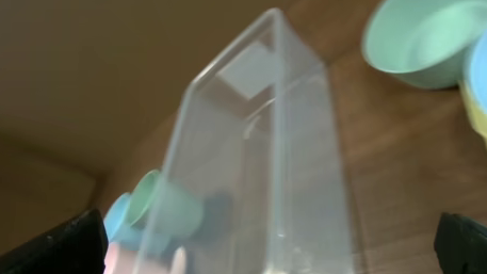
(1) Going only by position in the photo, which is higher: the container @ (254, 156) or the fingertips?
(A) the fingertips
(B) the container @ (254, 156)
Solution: (B)
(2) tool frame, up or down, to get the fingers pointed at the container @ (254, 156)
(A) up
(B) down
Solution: (B)
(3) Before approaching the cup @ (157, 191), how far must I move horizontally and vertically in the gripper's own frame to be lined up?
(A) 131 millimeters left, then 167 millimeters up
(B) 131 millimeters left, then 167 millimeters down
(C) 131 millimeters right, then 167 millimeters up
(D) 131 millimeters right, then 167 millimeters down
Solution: (B)
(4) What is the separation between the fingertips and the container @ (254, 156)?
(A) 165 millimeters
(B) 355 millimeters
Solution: (B)
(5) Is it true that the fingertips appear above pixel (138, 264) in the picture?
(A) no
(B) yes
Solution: (B)
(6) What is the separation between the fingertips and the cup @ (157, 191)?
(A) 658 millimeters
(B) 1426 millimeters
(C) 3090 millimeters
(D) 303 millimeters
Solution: (D)
